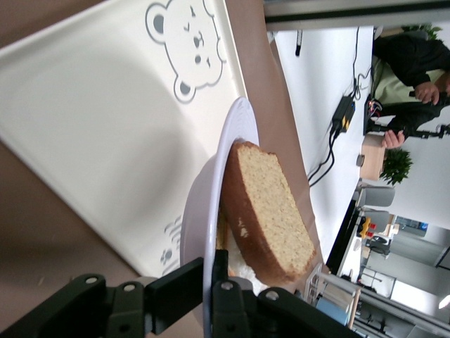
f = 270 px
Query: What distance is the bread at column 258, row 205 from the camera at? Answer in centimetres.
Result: The bread at column 258, row 205 sits about 17.0 cm away.
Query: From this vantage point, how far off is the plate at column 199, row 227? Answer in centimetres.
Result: I'd say 15.6 cm.
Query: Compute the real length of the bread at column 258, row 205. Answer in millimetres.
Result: Approximately 93 mm.
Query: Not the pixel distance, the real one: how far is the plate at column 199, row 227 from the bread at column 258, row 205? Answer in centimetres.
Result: Best guess: 4.0 cm.
